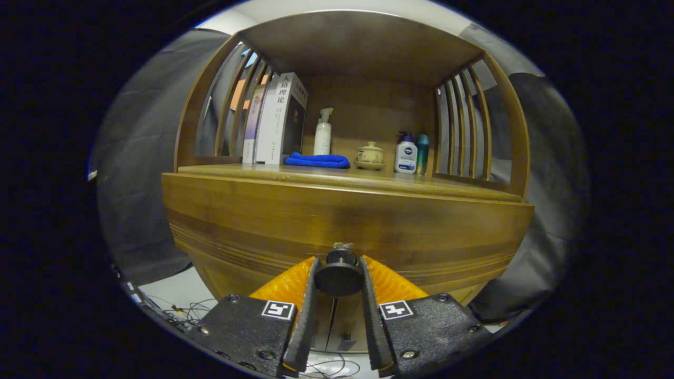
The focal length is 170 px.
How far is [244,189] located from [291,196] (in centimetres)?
5.4

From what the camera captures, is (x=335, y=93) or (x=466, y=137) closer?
(x=466, y=137)

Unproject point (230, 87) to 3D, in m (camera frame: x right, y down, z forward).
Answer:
(-0.241, -0.261, 0.231)

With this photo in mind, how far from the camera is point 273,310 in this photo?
0.186 ft

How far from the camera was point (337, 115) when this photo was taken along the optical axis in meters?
0.472

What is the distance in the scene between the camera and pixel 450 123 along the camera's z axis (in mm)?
358

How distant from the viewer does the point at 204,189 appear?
0.515 ft

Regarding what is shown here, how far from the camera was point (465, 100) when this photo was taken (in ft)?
0.867

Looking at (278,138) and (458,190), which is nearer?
(458,190)

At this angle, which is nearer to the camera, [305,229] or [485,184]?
[305,229]

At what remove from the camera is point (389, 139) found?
18.81 inches

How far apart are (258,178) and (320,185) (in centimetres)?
6.6

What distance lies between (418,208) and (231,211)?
19.5cm

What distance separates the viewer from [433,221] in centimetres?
15.0

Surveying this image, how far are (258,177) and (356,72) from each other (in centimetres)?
51.4

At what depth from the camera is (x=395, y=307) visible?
0.061 meters

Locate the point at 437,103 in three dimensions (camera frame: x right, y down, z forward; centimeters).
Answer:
(31.5, -33.3, 41.7)

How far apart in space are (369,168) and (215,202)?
358mm

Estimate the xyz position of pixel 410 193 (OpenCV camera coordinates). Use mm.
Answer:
(65, 2, 152)

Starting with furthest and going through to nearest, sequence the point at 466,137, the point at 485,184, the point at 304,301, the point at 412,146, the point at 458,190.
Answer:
the point at 412,146
the point at 466,137
the point at 485,184
the point at 458,190
the point at 304,301

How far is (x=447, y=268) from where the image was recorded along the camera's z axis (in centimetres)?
15.9

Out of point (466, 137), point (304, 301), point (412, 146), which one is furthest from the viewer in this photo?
point (412, 146)

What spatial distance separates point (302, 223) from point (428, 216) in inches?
4.82
